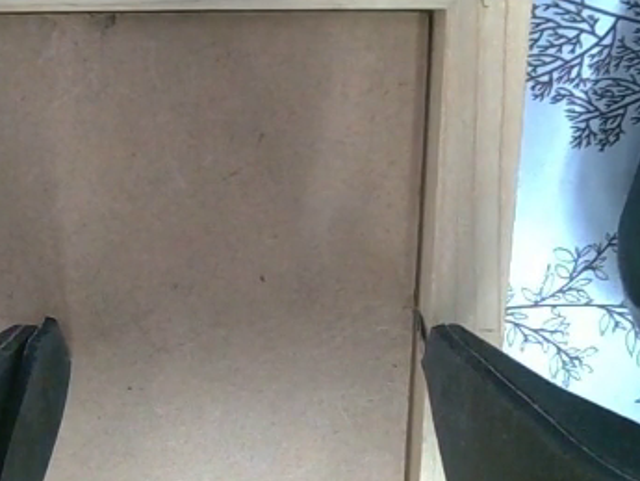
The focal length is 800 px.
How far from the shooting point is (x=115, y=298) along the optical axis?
0.495 feet

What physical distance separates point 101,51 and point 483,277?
0.272ft

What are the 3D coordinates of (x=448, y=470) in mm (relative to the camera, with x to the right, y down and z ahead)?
(21, 38, 136)

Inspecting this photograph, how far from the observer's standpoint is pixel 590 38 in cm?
15.7

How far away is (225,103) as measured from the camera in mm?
145

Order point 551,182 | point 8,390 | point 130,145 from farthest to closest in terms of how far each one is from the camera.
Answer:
point 551,182, point 130,145, point 8,390

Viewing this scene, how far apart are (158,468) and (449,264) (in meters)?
0.072

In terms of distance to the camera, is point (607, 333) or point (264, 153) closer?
point (264, 153)

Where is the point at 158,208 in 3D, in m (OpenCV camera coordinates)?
(-0.031, -0.006, 0.148)

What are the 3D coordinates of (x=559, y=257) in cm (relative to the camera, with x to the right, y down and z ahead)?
(4.9, 0.3, 16.9)

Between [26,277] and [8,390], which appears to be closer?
[8,390]

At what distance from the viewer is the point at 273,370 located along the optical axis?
0.160m

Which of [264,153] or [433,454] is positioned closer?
[264,153]

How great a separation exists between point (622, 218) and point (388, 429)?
0.205ft

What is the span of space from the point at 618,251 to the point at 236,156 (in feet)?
0.245

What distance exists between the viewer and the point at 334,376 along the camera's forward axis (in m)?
0.163

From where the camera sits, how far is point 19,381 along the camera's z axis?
12.3 cm

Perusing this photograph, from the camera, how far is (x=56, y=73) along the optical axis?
0.453 ft

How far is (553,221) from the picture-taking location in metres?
0.167

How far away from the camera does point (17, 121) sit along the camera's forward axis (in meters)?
0.139

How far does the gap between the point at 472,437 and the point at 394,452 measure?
0.050 m

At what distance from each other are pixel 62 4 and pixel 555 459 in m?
0.104

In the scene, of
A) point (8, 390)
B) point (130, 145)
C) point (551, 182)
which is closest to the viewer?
point (8, 390)
